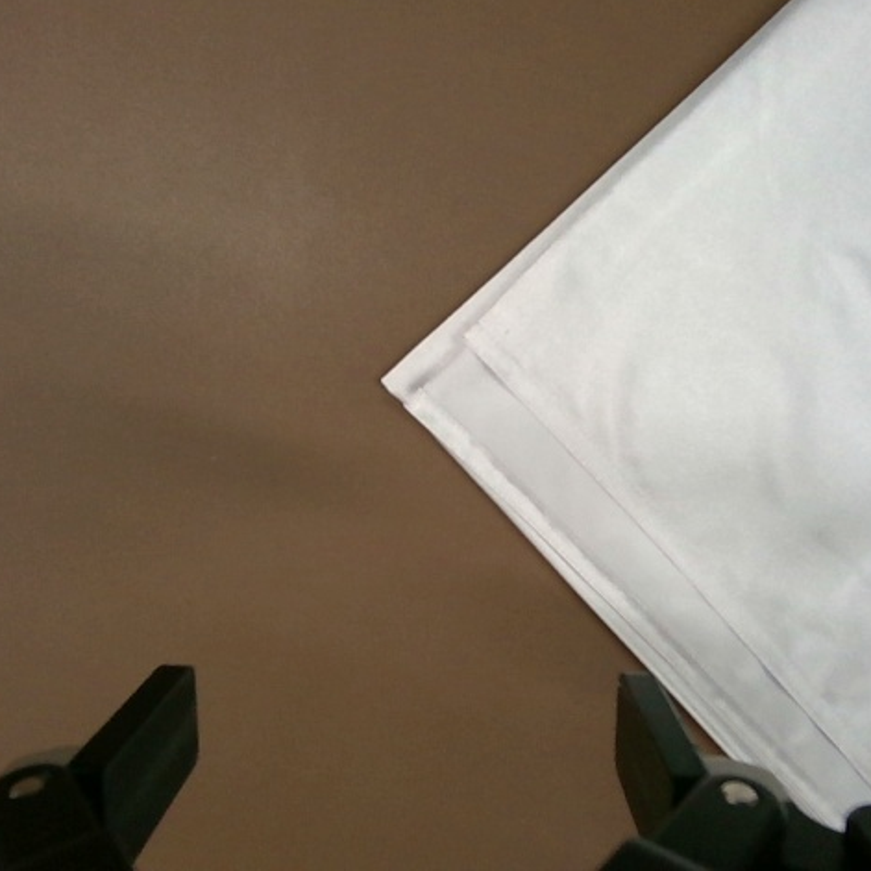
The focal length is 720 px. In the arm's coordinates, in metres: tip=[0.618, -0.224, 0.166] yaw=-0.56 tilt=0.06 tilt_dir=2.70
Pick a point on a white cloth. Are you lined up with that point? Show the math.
White cloth: pixel (746, 391)
Where the gripper would land: (451, 534)
Gap right in the image: about 0.131 m
Gap up in the image: about 0.064 m
Image right, in the arm's axes = (cos(yaw), sin(yaw)) = (cos(-0.56), sin(-0.56)) = (0.847, -0.531)
Image up, in the arm's axes = (-sin(yaw), cos(yaw)) = (0.531, 0.847)
Move = gap right * image right + gap up * image up = 0.131 * (0.847, -0.531) + 0.064 * (0.531, 0.847) = (0.145, -0.015) m
Target = tip + move = (0.618, -0.224) + (0.145, -0.015) = (0.763, -0.239) m
Distance to move = sqrt(0.145^2 + (-0.015)^2) = 0.146 m
Lined up (within 0.02 m)? 0.146 >= 0.02, so no
